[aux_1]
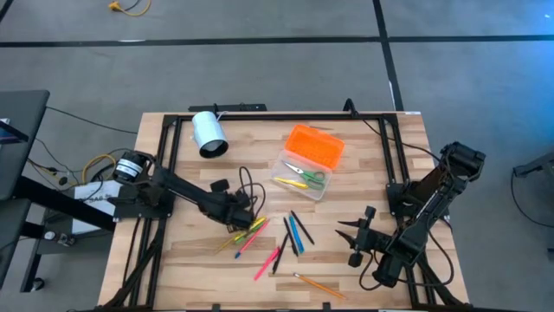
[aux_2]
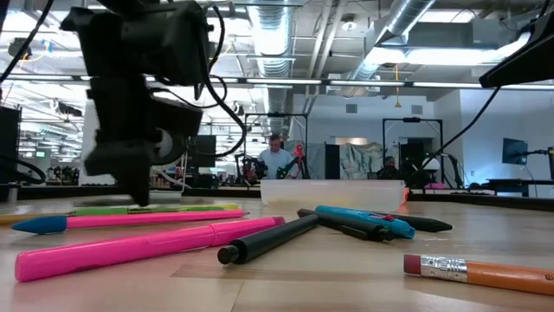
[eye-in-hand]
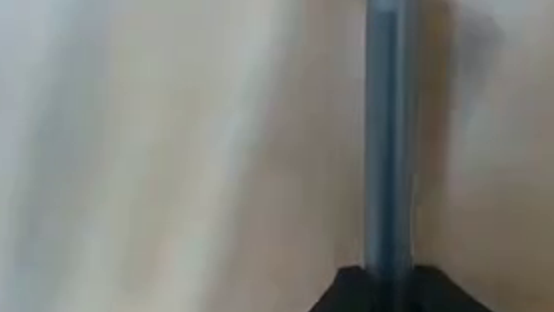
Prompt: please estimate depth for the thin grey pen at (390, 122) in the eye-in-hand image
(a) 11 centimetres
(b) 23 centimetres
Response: (a) 11 centimetres

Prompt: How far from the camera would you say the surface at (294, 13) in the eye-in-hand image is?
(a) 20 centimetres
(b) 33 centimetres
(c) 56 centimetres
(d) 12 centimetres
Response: (d) 12 centimetres

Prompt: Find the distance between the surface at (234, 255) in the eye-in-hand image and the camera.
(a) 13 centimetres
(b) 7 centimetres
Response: (a) 13 centimetres

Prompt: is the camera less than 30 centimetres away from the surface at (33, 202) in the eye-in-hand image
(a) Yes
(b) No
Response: (a) Yes

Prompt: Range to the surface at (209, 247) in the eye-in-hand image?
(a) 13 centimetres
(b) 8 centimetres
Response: (a) 13 centimetres

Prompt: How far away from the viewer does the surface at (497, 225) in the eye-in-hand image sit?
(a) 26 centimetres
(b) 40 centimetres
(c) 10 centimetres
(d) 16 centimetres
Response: (c) 10 centimetres

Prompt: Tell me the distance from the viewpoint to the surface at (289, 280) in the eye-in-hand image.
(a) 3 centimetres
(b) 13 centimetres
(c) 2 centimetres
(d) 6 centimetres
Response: (b) 13 centimetres

